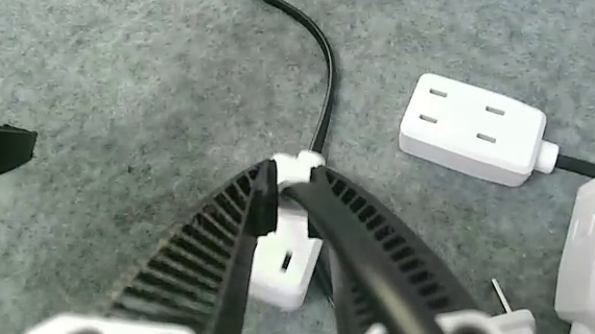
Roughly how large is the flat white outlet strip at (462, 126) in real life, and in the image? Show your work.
Real size ≈ 5.7 cm
Edges: (406, 108), (557, 158)
Apparent size = √((557 − 406)² + (158 − 108)²) = 159 px
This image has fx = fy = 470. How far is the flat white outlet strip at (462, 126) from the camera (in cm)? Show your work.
Depth = focal length × real size / apparent size = 470 × 5.7 / 159 = 16.8 cm
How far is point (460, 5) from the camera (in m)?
0.226
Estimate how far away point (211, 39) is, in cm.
23.4
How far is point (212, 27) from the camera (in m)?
0.238
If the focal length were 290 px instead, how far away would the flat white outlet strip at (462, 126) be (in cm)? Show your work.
Depth = focal length × real size / apparent size = 290 × 5.7 / 159 = 10.4 cm
